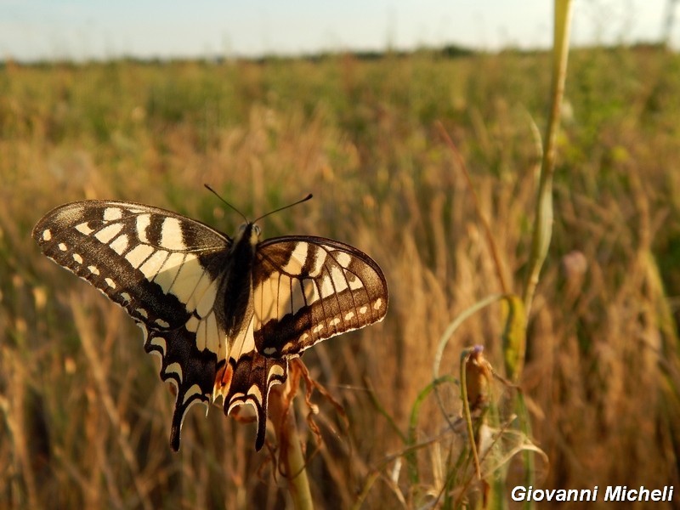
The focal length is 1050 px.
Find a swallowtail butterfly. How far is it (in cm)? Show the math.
Pixel: (217, 294)
Edge pixels: (33, 235), (380, 320)
Apparent size = sqrt((380 - 33)^2 + (320 - 235)^2) = 357 px
Actual size: about 7.0 cm
Depth = focal length * actual size / apparent size = 1050 * 7.0 / 357 = 20.6 cm
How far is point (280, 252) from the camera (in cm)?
20.9
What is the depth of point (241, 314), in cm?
20.4
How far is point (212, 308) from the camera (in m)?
0.214
